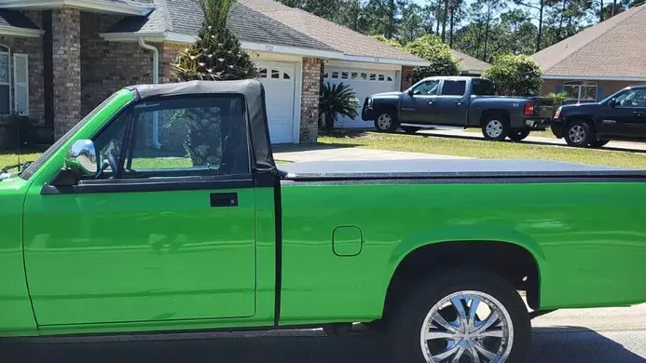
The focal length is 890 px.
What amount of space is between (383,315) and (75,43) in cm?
1633

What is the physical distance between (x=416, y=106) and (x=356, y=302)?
950 inches

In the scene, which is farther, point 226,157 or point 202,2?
point 202,2

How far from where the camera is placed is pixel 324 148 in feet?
74.2

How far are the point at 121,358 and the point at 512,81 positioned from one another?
35722 mm

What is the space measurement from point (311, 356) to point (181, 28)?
15.7m

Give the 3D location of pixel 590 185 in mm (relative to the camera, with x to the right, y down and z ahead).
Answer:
(1557, 30, 5346)

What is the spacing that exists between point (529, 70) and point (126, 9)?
23.8 metres

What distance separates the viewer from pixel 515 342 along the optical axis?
525cm

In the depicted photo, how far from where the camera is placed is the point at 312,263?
4.98 m

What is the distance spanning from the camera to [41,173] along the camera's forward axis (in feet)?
15.8

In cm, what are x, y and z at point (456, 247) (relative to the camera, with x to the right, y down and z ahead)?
(79, 39, 534)

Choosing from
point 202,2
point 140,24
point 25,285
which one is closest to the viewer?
point 25,285

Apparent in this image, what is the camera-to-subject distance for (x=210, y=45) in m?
17.1

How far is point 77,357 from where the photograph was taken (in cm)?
596

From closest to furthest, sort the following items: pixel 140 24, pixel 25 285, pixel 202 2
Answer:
pixel 25 285
pixel 202 2
pixel 140 24

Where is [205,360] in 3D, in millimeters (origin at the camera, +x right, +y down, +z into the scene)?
(-805, 1232, 5992)

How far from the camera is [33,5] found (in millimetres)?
19820

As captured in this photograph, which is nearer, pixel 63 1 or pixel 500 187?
pixel 500 187

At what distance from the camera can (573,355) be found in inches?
252

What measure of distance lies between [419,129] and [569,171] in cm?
2665

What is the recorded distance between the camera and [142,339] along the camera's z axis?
6.35 meters

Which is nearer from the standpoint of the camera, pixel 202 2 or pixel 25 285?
pixel 25 285
